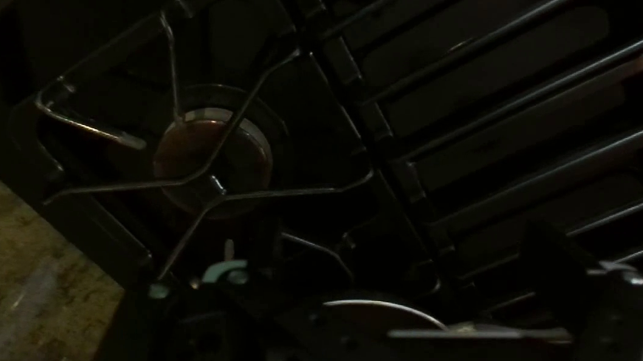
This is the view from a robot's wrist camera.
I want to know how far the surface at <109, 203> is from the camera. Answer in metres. About 0.378 metres.
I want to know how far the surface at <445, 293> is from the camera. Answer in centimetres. I'd estimate 38.5 centimetres.
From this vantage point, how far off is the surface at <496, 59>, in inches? It's about 13.0 inches away.
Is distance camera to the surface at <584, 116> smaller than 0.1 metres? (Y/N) N.
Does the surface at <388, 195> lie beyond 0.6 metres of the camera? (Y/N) N.
